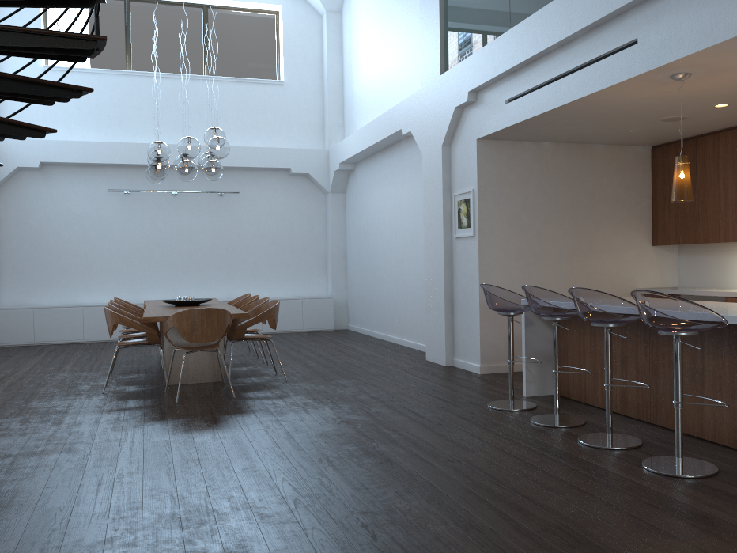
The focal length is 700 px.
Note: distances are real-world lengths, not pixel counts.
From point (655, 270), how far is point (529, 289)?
3.75 m

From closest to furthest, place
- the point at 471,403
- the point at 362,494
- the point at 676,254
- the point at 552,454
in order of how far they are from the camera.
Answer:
the point at 362,494 < the point at 552,454 < the point at 471,403 < the point at 676,254

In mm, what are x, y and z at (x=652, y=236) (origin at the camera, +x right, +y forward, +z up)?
(3304, 8113, 469)

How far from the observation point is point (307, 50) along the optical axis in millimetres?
13184

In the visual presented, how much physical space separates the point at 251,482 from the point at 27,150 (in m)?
9.63

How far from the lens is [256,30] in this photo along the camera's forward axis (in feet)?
43.4

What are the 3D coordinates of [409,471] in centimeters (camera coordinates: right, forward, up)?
(23, 401, -111)

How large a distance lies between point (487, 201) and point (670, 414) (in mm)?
3295

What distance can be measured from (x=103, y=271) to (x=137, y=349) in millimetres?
2280

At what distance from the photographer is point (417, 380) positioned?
23.4ft

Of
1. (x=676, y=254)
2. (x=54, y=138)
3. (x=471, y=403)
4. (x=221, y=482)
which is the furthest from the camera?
(x=54, y=138)

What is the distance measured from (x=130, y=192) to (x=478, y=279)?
24.0 ft

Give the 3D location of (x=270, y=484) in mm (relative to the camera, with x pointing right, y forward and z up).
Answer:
(-536, 3823, -1132)

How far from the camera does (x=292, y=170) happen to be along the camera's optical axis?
12.8 m

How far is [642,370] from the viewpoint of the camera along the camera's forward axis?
5091 millimetres

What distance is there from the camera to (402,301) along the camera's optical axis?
33.8ft

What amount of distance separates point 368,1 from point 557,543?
1031 centimetres

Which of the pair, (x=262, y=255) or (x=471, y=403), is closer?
(x=471, y=403)

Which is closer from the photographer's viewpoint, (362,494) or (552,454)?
(362,494)

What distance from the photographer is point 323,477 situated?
3.93 meters

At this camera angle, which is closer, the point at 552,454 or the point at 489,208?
the point at 552,454

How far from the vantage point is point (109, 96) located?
12150 millimetres

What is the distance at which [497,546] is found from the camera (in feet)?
9.57
